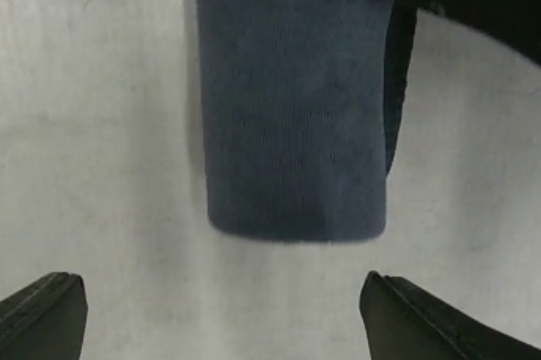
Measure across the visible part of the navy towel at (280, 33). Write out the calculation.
Real span ≈ 7.4 cm
Endpoints: (198, 33), (412, 33)
Span in the image = 412 - 198 = 214 px
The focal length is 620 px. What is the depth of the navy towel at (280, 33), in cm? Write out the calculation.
Distance from the camera = focal length * real span / span in the image = 620 * 7.4 / 214 = 21.4 cm
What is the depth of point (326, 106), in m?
0.20
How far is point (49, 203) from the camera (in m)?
0.24
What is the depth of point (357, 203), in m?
0.21
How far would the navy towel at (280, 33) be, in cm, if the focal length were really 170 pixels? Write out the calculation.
Distance from the camera = focal length * real span / span in the image = 170 * 7.4 / 214 = 5.9 cm
